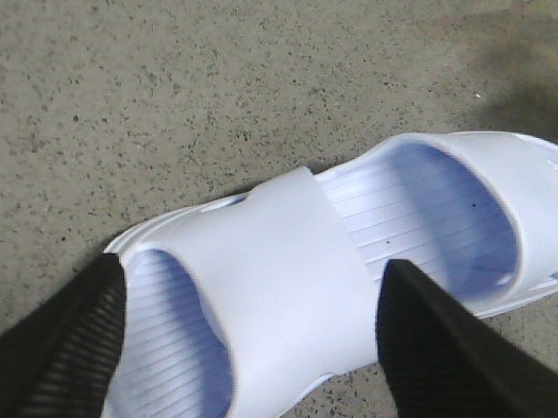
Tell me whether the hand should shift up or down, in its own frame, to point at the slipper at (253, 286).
Down.

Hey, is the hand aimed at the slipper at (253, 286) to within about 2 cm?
No.

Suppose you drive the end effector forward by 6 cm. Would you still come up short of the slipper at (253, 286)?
Yes.

